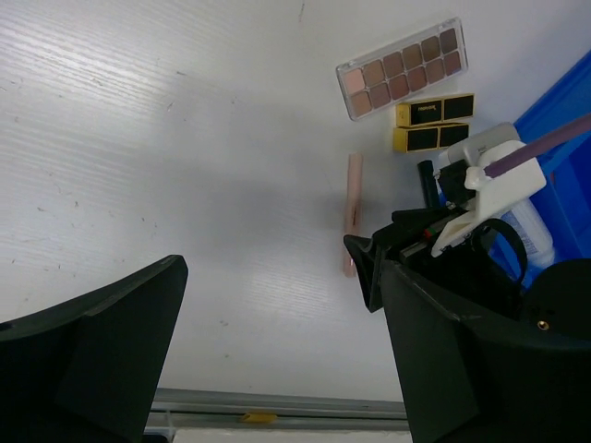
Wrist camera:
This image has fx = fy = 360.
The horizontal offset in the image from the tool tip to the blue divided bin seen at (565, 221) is 30 cm to the right.
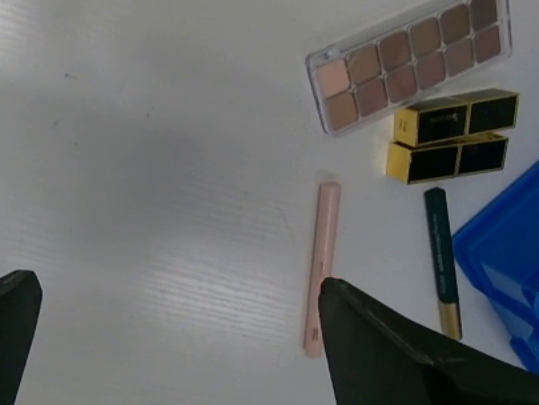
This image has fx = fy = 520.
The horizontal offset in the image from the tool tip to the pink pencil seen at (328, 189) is 9 cm to the right.
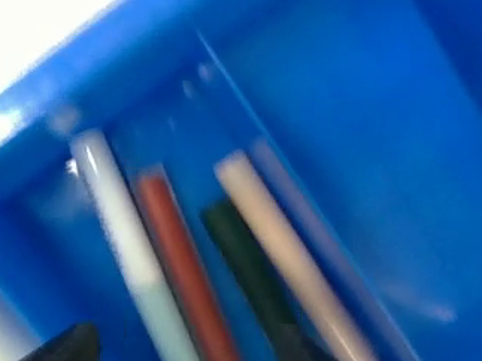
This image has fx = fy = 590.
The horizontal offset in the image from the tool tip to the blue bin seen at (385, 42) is 7 cm to the right.
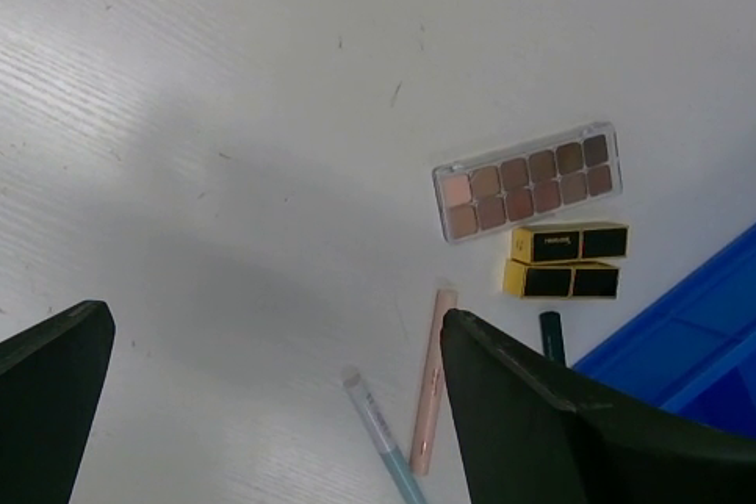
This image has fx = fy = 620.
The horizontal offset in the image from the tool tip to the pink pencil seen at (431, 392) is 10 cm to the right.
